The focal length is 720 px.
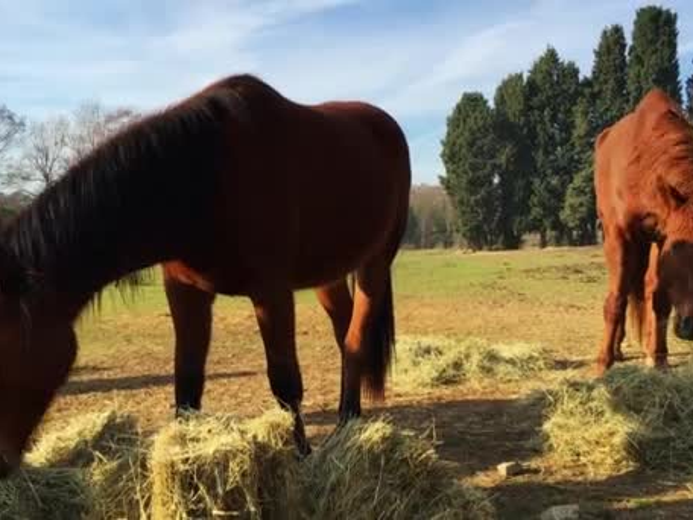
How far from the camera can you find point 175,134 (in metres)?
3.36

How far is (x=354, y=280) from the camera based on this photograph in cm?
558

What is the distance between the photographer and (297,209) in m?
3.87

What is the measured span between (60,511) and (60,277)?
98 centimetres

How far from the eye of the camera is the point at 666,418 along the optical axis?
4436mm

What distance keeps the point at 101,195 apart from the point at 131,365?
5.32 metres

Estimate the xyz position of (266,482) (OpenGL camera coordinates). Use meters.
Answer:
(-0.30, -0.84, -2.71)

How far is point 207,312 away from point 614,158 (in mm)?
4188

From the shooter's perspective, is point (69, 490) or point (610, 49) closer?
point (69, 490)

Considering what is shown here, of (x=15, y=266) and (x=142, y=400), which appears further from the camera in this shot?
(x=142, y=400)

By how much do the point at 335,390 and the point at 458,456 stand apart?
226 cm

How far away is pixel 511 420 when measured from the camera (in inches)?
202

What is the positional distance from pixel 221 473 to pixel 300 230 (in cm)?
173

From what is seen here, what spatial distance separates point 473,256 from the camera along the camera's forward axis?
112 ft

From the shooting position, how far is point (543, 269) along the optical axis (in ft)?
72.5

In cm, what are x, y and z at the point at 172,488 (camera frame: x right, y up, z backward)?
(-62, -81, -250)

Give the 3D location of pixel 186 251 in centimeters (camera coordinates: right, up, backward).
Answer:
(-78, 4, -346)

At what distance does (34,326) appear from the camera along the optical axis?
2.74 meters

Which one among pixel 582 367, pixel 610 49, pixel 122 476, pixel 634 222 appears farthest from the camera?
pixel 610 49

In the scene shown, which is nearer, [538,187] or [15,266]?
[15,266]

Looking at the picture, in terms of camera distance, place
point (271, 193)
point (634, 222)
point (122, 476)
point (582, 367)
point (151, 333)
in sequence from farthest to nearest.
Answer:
point (151, 333) → point (582, 367) → point (634, 222) → point (271, 193) → point (122, 476)

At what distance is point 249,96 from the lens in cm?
384

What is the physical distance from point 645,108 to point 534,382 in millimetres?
2658
